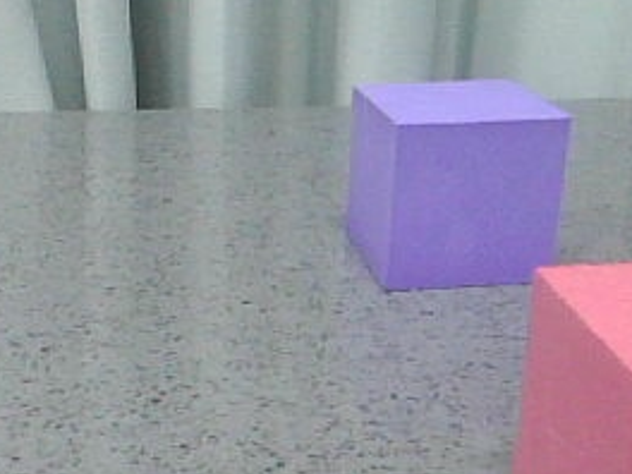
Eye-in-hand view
Operator: depth check: the spot at <341, 300> vs the spot at <163, 408>, which is farther
Answer in a sentence.
Robot: I'd go with the spot at <341, 300>.
Operator: Quick one: depth of the purple cube near <458, 178>? Tell me briefly.
Robot: About 40.0 cm from the camera.
Operator: How much distance separates the camera from the spot at <513, 240>? Tell me briefly.
Robot: Close to 41.2 cm.
Operator: hey which is further back, the spot at <463, 199> or the spot at <511, 56>
Answer in a sentence.
Robot: The more distant is the spot at <511, 56>.
Operator: what depth is the spot at <49, 278> at
Tell me briefly.
Robot: Looks like 41.0 cm.
Operator: Compute the depth of the spot at <46, 410> in camera coordinates. Answer in a sentence.
Robot: The spot at <46, 410> sits about 32.0 cm away.
Operator: Kindly provide the distance between the spot at <341, 300> and the purple cube near <458, 178>. Tell me briefly.
Robot: Best guess: 5.7 cm.
